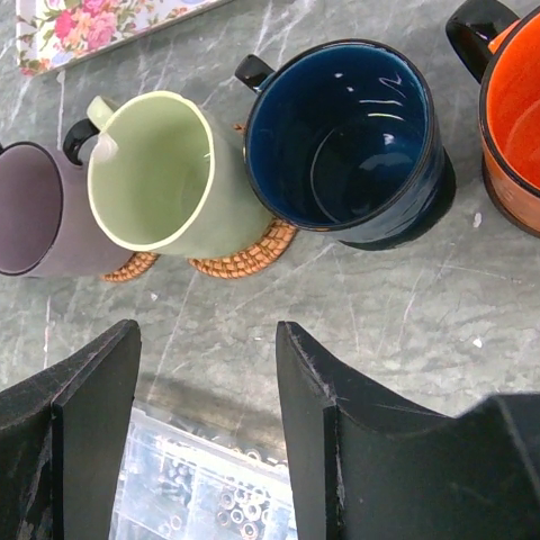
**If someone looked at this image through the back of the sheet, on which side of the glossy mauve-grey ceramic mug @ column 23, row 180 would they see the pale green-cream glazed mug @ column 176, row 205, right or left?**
Left.

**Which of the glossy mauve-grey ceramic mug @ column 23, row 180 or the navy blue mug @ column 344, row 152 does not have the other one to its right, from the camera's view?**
The navy blue mug.

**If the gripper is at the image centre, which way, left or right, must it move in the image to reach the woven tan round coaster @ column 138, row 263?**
Left.

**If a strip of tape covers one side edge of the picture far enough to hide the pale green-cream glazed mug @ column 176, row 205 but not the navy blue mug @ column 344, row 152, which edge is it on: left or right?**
Left.

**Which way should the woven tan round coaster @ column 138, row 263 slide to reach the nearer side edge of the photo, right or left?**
Left.

